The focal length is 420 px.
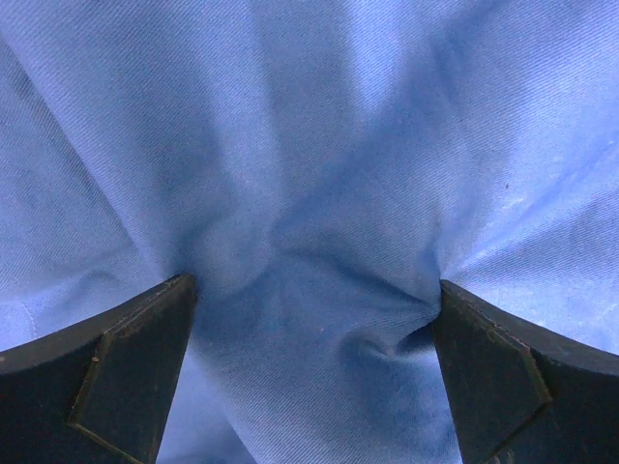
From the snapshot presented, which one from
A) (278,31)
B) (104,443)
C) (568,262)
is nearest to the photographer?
(104,443)

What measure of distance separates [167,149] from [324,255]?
6.0cm

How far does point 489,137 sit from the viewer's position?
0.394 feet

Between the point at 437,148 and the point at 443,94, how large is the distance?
0.050ft

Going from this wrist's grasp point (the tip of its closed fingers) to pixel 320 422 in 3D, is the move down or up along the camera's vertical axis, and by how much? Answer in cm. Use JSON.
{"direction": "down", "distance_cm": 5.3}

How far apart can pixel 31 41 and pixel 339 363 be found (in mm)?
137

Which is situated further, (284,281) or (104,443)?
(284,281)

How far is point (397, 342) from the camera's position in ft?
0.484

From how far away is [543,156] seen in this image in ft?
0.404

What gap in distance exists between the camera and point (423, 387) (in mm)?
160

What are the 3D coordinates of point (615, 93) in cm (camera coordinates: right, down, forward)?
(8.7, -3.9, 11.6)

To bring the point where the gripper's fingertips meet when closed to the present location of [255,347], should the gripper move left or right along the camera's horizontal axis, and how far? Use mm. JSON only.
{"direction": "left", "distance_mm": 19}

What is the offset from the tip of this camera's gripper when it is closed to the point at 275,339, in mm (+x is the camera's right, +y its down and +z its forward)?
(-12, 20, 1)

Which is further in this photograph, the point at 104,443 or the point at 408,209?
the point at 408,209

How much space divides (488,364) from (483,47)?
0.084 meters

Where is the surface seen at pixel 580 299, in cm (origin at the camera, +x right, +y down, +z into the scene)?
(9.4, 2.3, 14.2)

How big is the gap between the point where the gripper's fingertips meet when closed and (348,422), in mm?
57

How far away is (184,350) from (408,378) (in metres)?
0.083

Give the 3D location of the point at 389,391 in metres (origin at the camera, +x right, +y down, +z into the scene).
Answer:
(0.030, 0.061, 0.158)

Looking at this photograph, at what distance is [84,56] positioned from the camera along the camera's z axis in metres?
0.116

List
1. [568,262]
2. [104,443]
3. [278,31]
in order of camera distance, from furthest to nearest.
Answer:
[568,262] → [278,31] → [104,443]

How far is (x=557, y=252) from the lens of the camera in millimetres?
137

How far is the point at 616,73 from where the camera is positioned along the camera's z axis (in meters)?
0.113

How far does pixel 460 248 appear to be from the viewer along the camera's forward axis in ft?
0.447

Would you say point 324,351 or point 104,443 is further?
point 324,351

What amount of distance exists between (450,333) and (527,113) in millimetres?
67

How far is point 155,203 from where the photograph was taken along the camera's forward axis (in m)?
0.135
